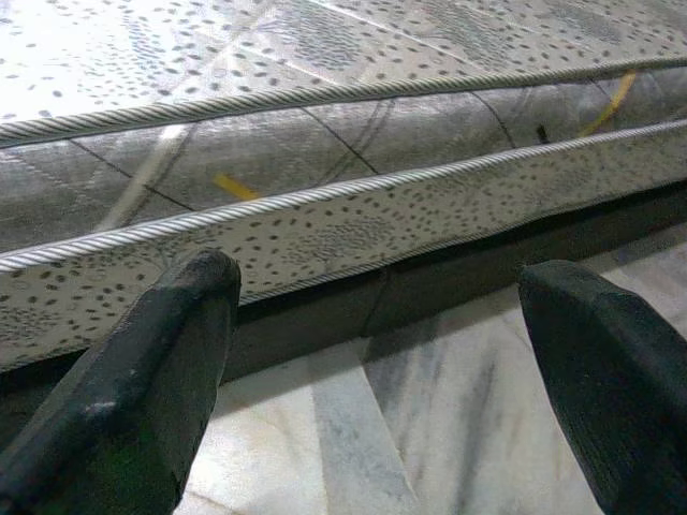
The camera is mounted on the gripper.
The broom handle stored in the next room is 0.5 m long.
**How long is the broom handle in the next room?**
The broom handle is 0.5 m long.

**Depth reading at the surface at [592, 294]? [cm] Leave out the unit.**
7.5

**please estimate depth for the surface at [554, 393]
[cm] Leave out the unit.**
8.7

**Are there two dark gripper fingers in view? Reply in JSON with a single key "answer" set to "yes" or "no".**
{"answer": "yes"}

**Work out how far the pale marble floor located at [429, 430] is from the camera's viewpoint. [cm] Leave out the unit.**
62.9

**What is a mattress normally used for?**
It is normally used for sleeping or lying on.

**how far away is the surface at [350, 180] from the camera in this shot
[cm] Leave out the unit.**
34.6

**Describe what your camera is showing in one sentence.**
Two dark gripper fingers are in front of the side of a patterned mattress with corded edges, which rests on a dark base above a pale, veined floor.

